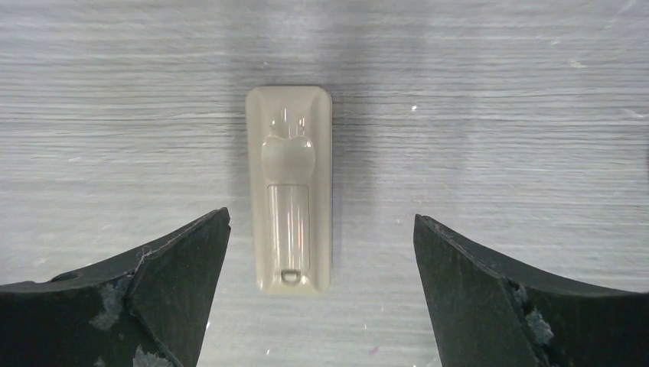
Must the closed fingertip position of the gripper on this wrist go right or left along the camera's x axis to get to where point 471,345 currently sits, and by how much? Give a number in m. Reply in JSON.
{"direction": "right", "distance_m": 0.044}

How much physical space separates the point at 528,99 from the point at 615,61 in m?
0.051

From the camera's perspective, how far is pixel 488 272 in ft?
0.271

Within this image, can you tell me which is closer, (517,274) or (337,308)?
(517,274)

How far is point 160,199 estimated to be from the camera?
219 mm

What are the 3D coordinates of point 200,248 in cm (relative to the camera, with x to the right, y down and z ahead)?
(-4.5, 2.3, 11.8)

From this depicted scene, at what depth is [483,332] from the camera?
8.5cm

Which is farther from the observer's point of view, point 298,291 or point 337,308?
point 337,308

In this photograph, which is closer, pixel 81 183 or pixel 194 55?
pixel 194 55

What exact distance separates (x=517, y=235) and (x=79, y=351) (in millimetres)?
235

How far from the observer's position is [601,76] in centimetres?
19.2

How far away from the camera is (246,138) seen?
20.7 cm

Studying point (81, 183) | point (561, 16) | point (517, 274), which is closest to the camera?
point (517, 274)

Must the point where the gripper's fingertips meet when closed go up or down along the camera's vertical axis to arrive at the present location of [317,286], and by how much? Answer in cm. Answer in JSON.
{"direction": "down", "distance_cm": 4.8}

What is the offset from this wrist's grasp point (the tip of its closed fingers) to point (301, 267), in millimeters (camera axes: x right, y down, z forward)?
(-12, 35, 58)

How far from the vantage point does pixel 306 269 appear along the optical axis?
0.208 metres

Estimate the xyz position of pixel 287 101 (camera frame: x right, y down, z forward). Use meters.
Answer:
(-0.022, -0.048, 0.188)

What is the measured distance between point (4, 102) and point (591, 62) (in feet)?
1.174

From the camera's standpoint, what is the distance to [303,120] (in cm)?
19.0

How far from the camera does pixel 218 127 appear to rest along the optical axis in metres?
0.206

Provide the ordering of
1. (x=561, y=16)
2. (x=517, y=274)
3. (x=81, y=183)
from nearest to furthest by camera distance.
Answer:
(x=517, y=274) < (x=561, y=16) < (x=81, y=183)

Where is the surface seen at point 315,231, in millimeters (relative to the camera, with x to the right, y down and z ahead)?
(-7, 29, 204)

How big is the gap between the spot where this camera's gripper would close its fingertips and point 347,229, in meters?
0.075

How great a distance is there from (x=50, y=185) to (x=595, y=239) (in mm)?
366

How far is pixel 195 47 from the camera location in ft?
0.640

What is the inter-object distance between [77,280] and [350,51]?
17.1 cm
